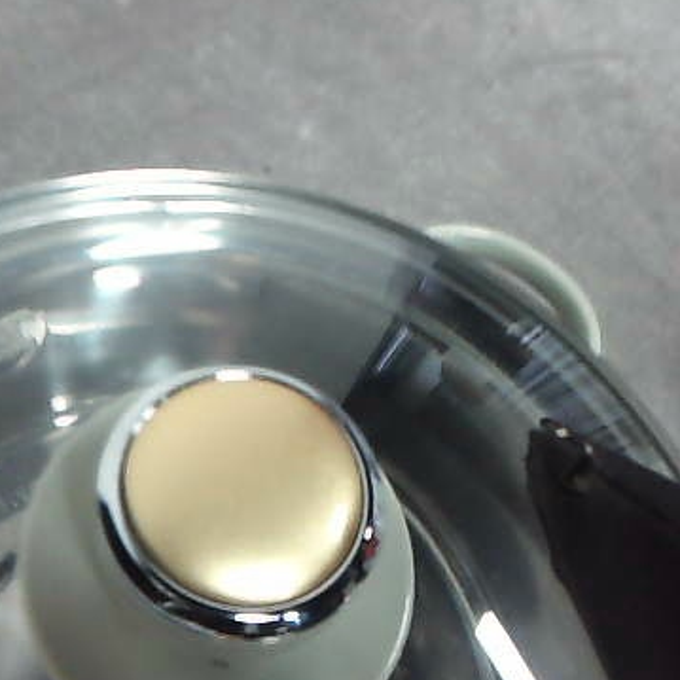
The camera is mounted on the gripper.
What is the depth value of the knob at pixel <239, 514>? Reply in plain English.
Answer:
It's 142mm away.
